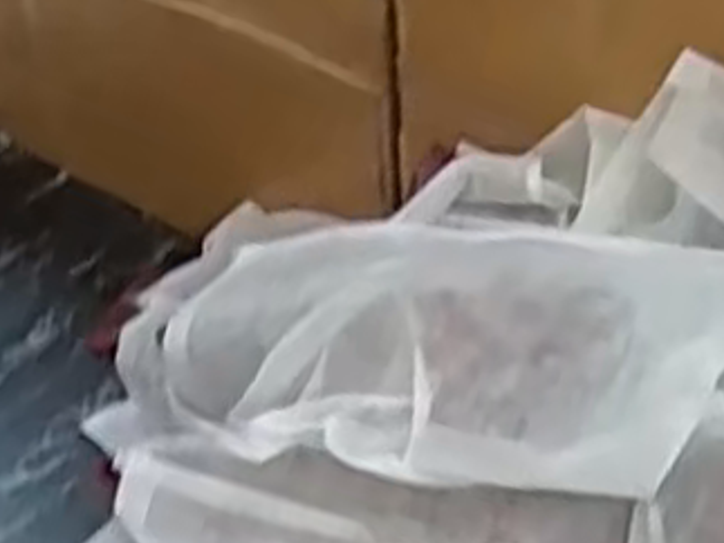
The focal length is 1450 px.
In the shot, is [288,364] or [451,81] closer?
[288,364]

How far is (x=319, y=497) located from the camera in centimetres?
66.0

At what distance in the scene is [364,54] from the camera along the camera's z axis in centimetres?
78.9

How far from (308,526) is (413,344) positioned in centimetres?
11.1

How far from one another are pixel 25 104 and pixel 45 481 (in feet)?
1.12

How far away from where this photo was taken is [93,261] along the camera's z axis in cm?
101.1

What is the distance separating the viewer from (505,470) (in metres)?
0.58

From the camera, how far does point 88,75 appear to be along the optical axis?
1000 millimetres

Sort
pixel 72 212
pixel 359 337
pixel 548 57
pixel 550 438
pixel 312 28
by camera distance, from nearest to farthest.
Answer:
pixel 550 438 < pixel 359 337 < pixel 548 57 < pixel 312 28 < pixel 72 212

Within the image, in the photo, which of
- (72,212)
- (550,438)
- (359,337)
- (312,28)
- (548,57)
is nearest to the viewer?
(550,438)

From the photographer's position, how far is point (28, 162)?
3.658 feet

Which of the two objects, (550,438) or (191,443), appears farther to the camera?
(191,443)

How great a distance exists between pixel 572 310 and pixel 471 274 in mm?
48

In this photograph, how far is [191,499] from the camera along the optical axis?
0.66 m

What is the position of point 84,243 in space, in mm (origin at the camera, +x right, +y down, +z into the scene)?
(-198, -20, 1023)

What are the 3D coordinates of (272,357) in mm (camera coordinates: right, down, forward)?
(-42, 40, 672)

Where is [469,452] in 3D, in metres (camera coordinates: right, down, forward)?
(0.043, 0.073, 0.590)

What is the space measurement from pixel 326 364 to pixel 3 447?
330mm

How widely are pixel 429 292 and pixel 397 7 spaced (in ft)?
0.67

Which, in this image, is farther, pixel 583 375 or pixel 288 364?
pixel 288 364

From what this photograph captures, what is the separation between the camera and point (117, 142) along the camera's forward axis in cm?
103.2

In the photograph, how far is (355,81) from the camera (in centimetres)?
80.5

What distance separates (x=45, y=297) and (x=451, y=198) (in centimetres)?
38.5
